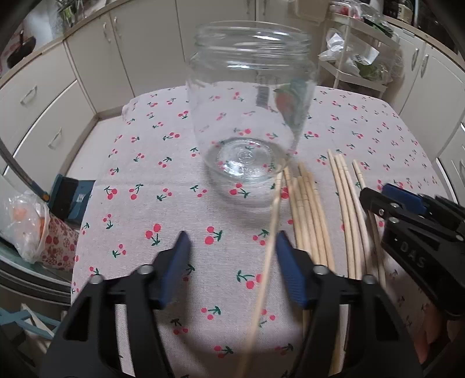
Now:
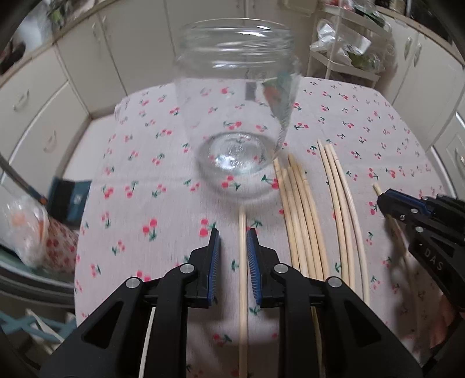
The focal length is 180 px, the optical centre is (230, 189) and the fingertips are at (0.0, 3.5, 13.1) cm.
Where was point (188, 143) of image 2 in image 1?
[196, 147]
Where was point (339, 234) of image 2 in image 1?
[348, 246]
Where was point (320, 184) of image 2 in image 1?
[329, 195]
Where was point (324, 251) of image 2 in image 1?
[332, 263]
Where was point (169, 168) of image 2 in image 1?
[176, 172]
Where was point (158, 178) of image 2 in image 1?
[164, 182]
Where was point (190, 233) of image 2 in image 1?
[195, 240]
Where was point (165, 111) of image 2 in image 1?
[174, 113]
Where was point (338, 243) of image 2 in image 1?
[346, 256]
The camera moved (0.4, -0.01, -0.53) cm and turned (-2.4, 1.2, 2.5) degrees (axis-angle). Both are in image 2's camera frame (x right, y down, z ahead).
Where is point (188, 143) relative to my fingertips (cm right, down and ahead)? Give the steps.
Match in image 1: (196, 147)
Lens distortion: small
Without the rotation = (196, 147) rotated by (2.4, -1.2, -2.5) degrees = (190, 140)
Disparity in y = 140 - 143 = -3 px, too small to triangulate
Depth ≈ 18.8 cm
Right of the camera ≈ -4.7 cm
Down from the camera ≈ -5.0 cm
Offset = (right, down, depth) - fingertips = (-4.7, -5.0, 18.8) - (0.0, 3.5, 13.1) = (-4.7, -8.5, 5.7) cm
Between the fingers? no
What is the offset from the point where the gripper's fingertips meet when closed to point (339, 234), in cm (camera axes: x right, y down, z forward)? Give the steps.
Match in image 1: (348, 246)
Lens distortion: too large to triangulate
Depth ≈ 13.2 cm
Right of the camera ≈ 9.5 cm
Down from the camera ≈ 3.9 cm
Offset = (right, down, depth) - fingertips = (9.5, 3.9, 13.2) - (0.0, 3.5, 13.1) = (9.5, 0.4, 0.1) cm
Between the fingers? no
